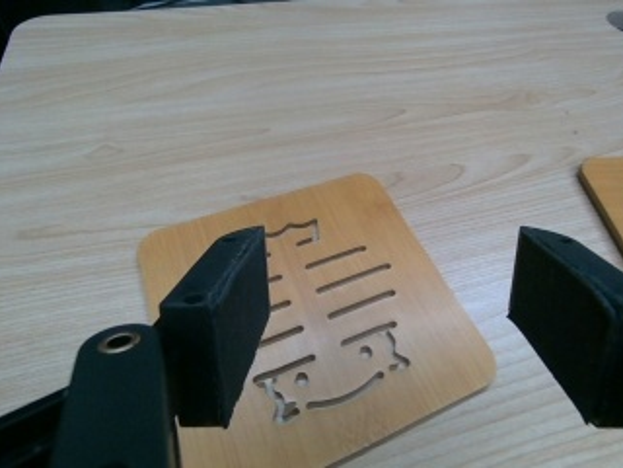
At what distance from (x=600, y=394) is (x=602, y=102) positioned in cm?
32.6

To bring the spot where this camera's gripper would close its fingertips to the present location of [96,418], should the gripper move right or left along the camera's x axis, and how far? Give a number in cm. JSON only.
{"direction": "left", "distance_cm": 4.7}

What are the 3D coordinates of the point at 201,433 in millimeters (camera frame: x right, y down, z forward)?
(-43, 80, 173)

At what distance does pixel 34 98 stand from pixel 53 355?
7.67 inches

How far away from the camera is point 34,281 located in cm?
21.8

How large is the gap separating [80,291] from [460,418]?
18.7cm

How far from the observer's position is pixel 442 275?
8.60 inches

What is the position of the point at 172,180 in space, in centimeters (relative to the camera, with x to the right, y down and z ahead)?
(-8.1, -3.2, 25.8)

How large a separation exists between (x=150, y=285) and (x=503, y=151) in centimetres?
23.1

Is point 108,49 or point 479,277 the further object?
point 108,49

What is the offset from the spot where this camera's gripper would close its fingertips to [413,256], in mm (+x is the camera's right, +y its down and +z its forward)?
(35, 4, 110)

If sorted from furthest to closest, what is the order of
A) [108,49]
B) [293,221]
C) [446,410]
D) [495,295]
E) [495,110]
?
[108,49] > [495,110] > [293,221] > [495,295] > [446,410]

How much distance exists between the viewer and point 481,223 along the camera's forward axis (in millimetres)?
239

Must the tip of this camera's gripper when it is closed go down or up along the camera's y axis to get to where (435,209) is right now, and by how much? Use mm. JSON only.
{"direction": "up", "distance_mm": 22}

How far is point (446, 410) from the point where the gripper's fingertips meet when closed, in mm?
103

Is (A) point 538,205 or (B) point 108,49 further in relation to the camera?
(B) point 108,49

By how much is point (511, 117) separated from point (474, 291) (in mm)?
154

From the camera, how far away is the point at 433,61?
1.110ft

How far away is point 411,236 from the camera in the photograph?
23.0 centimetres

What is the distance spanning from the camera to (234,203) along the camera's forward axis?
248 millimetres

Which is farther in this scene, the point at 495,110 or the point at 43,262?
the point at 495,110

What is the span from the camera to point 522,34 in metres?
0.37

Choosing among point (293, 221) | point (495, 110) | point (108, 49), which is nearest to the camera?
point (293, 221)

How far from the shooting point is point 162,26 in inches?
14.23

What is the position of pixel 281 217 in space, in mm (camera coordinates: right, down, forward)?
(-16, -9, 238)

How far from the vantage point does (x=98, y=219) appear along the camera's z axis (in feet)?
0.79

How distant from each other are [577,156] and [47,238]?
326 millimetres
